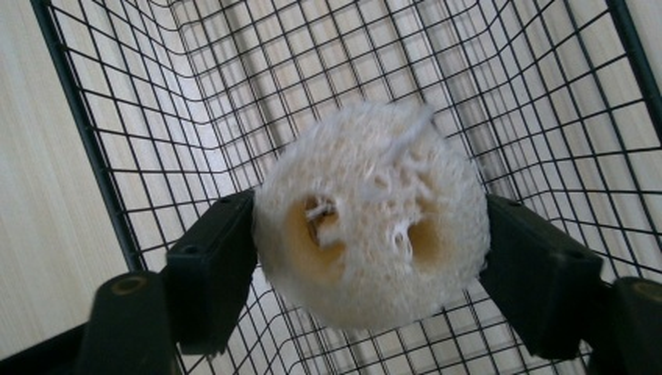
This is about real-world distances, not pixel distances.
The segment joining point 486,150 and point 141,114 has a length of 17.9 cm.
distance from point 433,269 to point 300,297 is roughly 3.4 cm
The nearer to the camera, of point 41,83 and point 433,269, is point 433,269.
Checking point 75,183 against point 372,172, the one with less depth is point 372,172.
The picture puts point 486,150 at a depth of 16.1 cm.
